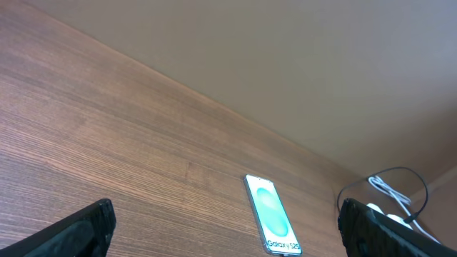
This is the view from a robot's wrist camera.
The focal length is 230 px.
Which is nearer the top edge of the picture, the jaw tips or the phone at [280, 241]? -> The jaw tips.
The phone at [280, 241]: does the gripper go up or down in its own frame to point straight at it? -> Down.
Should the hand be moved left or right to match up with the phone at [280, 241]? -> Right.
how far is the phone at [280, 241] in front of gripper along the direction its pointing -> Approx. 6.5 in.
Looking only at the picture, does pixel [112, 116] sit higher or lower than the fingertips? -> Higher.
